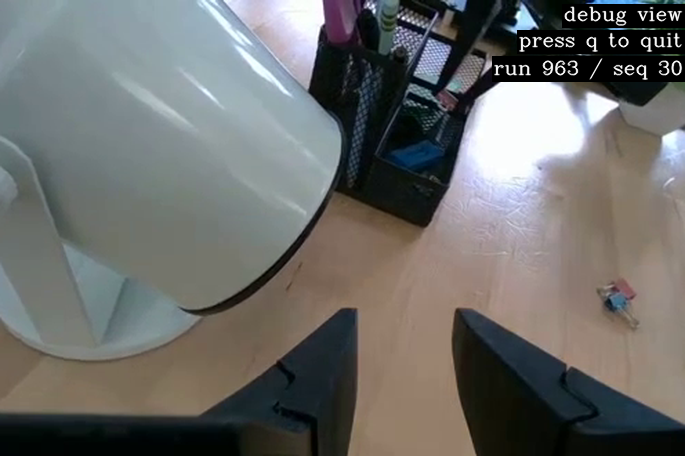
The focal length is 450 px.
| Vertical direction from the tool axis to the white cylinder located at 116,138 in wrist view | up |
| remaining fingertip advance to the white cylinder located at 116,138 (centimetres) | 3.1 |
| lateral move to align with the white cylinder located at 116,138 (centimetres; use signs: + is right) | -7.7 |
